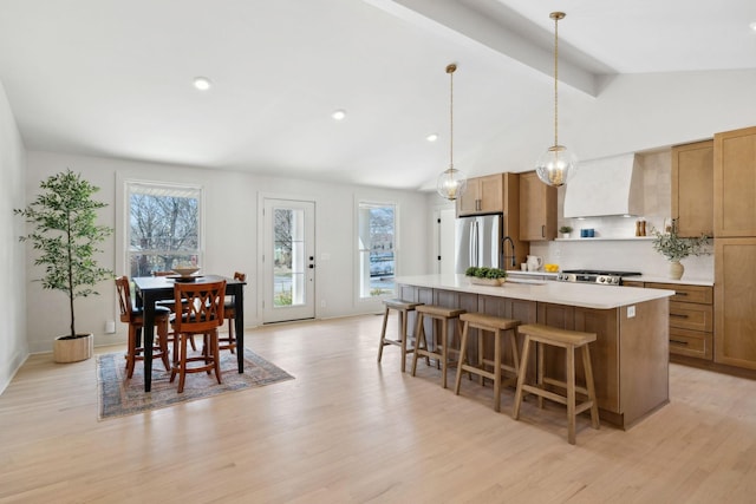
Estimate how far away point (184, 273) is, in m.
4.11
